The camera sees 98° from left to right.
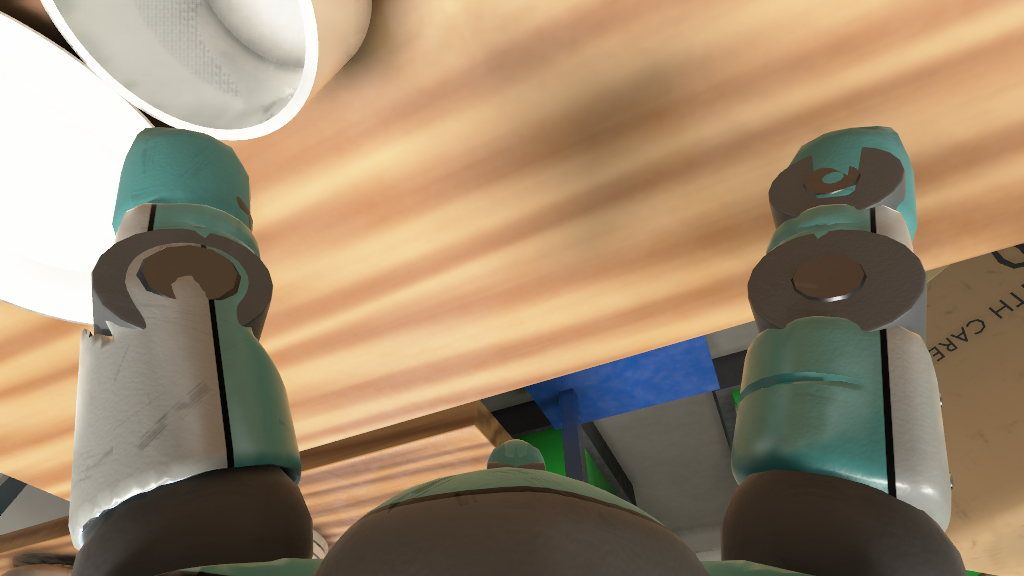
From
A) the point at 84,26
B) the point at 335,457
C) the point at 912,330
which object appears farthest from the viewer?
the point at 335,457

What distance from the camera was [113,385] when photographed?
0.057m

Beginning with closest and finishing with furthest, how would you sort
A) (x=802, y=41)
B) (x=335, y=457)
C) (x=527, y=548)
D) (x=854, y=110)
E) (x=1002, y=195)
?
(x=527, y=548) < (x=802, y=41) < (x=854, y=110) < (x=1002, y=195) < (x=335, y=457)

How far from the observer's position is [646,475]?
7.445ft

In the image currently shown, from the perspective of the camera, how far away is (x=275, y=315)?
34.7 centimetres

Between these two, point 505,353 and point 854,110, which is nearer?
point 854,110

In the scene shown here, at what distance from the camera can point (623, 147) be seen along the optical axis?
25.9cm

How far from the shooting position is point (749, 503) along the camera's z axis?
0.185ft

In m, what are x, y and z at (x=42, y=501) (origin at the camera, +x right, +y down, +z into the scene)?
(-1.865, 0.848, 1.778)

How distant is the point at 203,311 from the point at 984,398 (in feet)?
1.633

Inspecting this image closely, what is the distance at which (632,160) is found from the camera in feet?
0.865

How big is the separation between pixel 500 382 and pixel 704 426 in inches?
74.12

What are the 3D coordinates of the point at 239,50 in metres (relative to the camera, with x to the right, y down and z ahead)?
(-0.131, -0.114, 0.215)

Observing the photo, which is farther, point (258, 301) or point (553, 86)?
point (553, 86)

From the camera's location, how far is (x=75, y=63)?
0.218 metres

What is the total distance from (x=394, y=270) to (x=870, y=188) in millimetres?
281

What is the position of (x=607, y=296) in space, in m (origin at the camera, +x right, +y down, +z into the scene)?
(0.071, 0.006, 0.332)

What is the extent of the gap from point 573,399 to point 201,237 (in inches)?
55.41

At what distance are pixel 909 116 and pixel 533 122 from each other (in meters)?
0.207

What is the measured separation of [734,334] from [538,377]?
144.6cm

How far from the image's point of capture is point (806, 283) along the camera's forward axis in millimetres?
71

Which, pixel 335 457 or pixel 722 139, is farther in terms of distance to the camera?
pixel 335 457

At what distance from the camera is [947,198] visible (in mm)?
278
